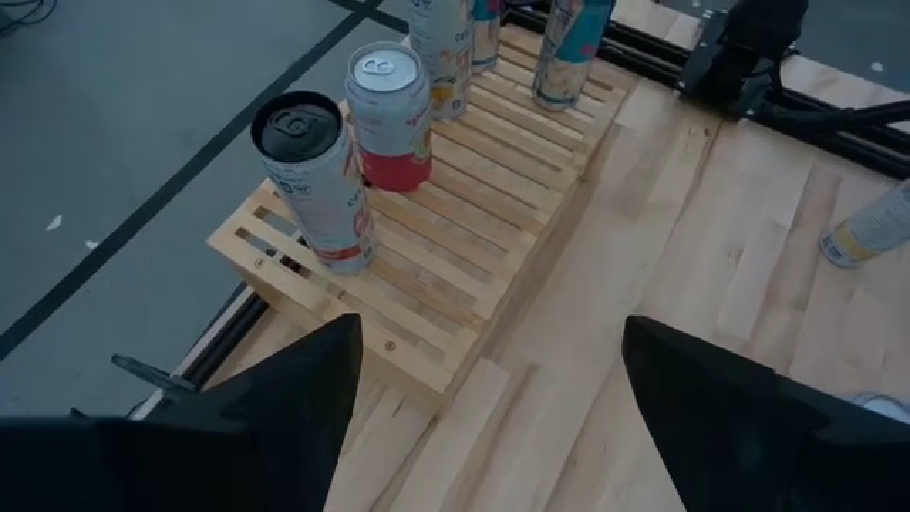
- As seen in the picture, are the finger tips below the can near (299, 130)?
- Yes.
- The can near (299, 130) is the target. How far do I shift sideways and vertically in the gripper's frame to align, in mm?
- Move 105 mm left and 35 mm up.
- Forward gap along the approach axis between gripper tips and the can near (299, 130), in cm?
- 18.6 cm ahead.
